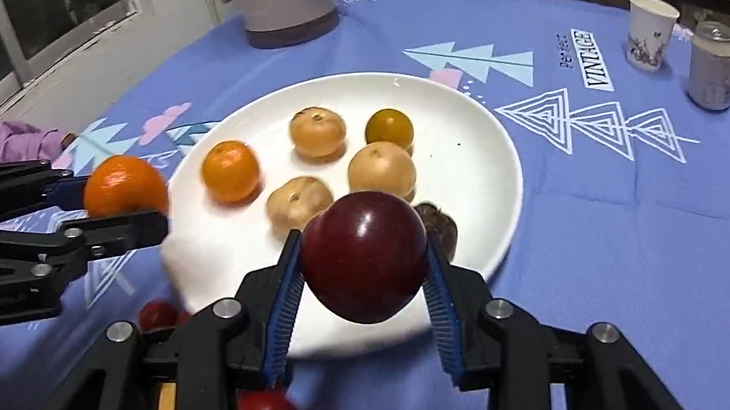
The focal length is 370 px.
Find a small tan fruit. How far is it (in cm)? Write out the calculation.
Location: (299, 200)
Endpoints: (271, 222), (325, 184)
Size in the image = sqrt((325 - 271)**2 + (222 - 184)**2) = 66 px
Actual size ~ 4.3 cm
Distance from the camera = focal length * actual size / size in the image = 370 * 4.3 / 66 = 24.1 cm
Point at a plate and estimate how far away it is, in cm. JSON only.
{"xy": [463, 154], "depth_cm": 27.1}
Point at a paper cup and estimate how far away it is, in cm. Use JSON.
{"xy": [651, 16], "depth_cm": 30.9}
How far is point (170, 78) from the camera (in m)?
0.509
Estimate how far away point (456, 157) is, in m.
0.274
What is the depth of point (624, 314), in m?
0.159
